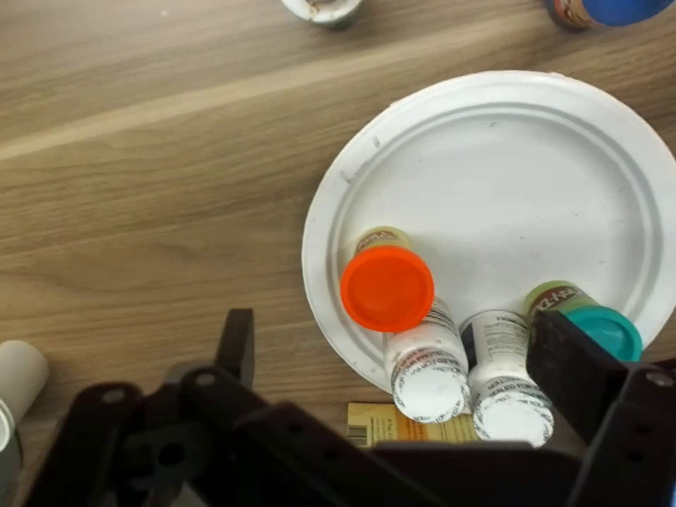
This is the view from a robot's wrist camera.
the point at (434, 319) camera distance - 29.7 cm
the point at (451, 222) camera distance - 32.5 cm
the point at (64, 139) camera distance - 31.7 cm
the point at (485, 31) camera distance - 28.3 cm
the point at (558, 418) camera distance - 37.5 cm
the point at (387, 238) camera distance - 30.1 cm
